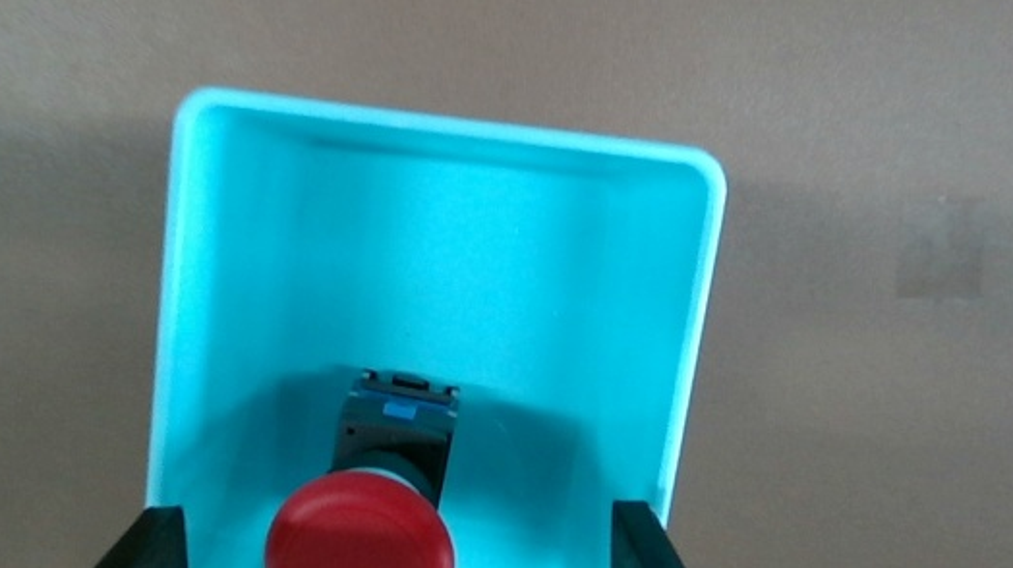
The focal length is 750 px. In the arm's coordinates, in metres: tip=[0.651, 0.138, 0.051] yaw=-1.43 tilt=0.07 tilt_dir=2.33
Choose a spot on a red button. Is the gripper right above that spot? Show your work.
Red button: pixel (358, 545)
Where the gripper would land: (401, 523)
Error right in the image ≈ -0.006 m
Error up in the image ≈ 0.006 m, ignoring height (the point only appears below the landing spot because of the viewpoint)
Image right, in the arm's axes = (cos(yaw), sin(yaw)) = (cos(-1.43), sin(-1.43)) = (0.140, -0.990)
Image up, in the arm's axes = (-sin(yaw), cos(yaw)) = (0.990, 0.140)
Move = error right × image right + error up × image up = -0.006 × (0.140, -0.990) + 0.006 × (0.990, 0.140) = (0.005, 0.007) m
Goal = tip + move = (0.651, 0.138) + (0.005, 0.007) = (0.656, 0.145) m
Length of the move = √(0.005² + 0.007²) = 0.009 m
Lined up (within 0.02 m)? 0.009 < 0.02, so yes
